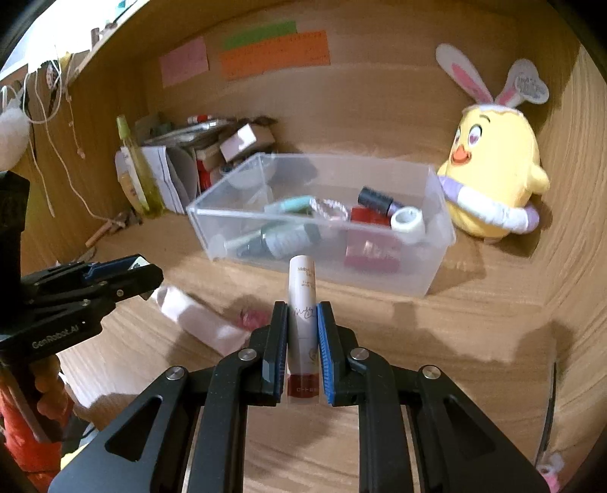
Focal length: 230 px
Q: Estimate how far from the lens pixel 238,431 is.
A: Its depth is about 1.9 in.
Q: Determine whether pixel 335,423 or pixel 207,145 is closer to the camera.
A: Closer: pixel 335,423
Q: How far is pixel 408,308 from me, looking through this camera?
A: Close to 7.7 in.
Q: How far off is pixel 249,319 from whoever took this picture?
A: The depth is 8.0 in.
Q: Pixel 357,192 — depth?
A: About 12.9 in from the camera.
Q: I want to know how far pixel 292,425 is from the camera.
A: It's roughly 5.3 in from the lens.
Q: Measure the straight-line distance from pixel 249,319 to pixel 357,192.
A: Looks like 9.2 in.
